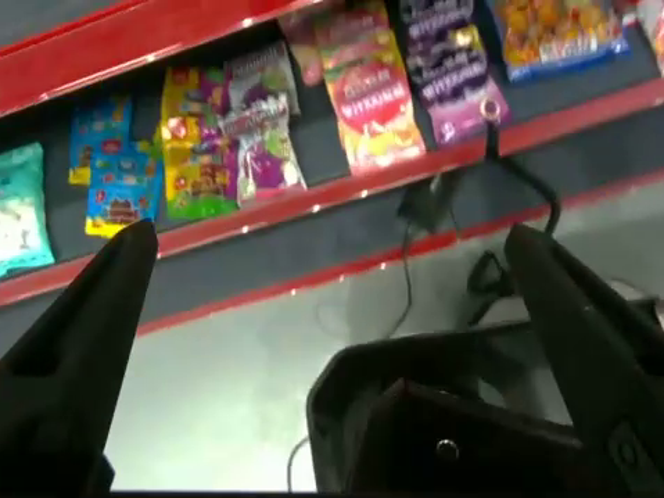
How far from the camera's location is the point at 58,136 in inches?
29.13

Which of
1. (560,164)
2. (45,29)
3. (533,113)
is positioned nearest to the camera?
(45,29)

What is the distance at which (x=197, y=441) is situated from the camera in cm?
112.3

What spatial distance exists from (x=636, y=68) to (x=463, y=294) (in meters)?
0.586

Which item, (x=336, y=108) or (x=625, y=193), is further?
(x=625, y=193)

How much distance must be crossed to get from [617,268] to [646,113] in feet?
1.166

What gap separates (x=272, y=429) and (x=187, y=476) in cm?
25.4

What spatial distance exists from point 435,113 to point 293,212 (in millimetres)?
257

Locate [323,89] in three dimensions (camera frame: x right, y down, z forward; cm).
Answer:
(-1.4, -24.7, 71.1)

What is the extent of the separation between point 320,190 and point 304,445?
27.99 inches

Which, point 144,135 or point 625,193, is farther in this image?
point 625,193

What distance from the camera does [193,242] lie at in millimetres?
715

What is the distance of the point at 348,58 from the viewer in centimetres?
67.4

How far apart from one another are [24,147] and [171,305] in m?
0.491

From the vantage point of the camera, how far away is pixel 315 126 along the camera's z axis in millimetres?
700

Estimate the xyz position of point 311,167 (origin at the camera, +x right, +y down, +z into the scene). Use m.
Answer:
(-0.032, -0.122, 0.684)

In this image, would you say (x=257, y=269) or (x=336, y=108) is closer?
(x=336, y=108)

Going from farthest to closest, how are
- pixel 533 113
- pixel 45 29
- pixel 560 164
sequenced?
pixel 560 164
pixel 533 113
pixel 45 29

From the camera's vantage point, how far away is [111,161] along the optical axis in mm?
691

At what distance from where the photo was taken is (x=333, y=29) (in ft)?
2.306

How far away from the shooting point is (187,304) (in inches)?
42.57

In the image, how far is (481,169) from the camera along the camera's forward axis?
106.8cm

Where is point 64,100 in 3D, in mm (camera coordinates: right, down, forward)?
(-459, -255, 748)
